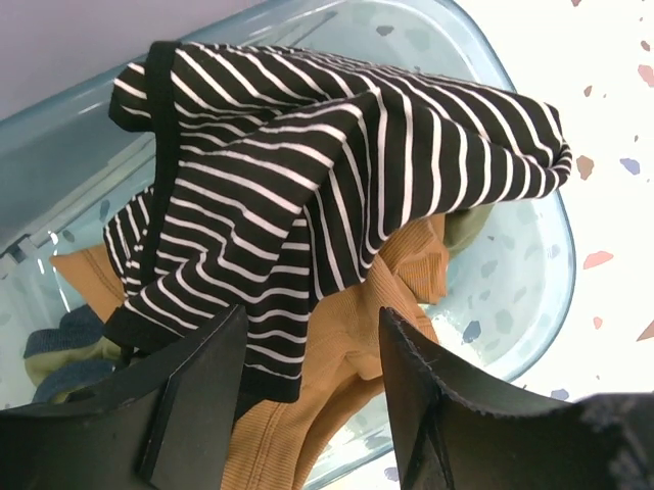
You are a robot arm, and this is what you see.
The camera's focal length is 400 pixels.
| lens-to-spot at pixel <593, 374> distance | 31 cm |
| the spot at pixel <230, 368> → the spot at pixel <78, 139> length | 19 cm |
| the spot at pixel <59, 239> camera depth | 28 cm |
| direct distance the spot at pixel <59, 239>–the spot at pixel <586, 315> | 40 cm |
